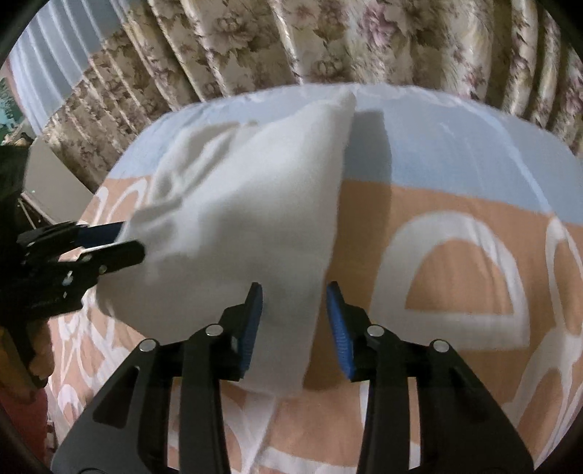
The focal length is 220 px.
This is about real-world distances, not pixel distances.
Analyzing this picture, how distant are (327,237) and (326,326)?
0.202 feet

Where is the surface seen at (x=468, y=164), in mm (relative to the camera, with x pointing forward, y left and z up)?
(187, -198, 77)

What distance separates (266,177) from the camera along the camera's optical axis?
0.527 feet

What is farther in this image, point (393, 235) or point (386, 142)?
point (386, 142)

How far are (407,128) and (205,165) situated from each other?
0.242m

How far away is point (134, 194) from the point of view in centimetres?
30.9

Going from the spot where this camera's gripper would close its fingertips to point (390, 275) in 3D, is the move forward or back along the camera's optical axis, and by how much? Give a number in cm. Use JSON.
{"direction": "forward", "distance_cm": 2.4}

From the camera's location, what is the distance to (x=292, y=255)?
136 mm

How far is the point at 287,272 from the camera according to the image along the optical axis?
13.3 cm

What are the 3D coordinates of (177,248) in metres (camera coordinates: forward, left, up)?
(0.157, 0.088, -0.012)

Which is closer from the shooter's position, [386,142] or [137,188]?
[386,142]

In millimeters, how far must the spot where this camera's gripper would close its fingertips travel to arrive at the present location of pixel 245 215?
62

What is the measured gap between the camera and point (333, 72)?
49.5cm

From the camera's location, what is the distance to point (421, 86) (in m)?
0.418

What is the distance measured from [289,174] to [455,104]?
1.052ft

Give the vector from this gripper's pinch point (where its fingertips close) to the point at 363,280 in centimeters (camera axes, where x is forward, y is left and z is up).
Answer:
(2.8, -5.2, 0.2)

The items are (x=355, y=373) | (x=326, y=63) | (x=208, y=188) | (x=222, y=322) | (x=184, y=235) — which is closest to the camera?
(x=355, y=373)

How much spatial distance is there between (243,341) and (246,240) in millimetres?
81

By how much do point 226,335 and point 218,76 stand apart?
658 mm

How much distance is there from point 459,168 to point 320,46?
0.480m

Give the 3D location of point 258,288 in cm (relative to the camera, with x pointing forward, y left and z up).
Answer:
(11.0, 1.7, -2.8)

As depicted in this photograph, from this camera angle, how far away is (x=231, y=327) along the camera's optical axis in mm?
78

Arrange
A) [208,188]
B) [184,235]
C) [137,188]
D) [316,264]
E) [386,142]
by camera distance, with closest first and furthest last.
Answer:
1. [316,264]
2. [184,235]
3. [208,188]
4. [386,142]
5. [137,188]

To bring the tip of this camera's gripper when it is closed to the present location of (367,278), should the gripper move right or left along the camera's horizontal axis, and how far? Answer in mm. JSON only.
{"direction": "right", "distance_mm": 55}

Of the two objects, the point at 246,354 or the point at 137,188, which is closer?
the point at 246,354

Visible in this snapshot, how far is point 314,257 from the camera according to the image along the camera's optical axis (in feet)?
0.446

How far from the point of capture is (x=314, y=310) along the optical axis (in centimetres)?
12.7
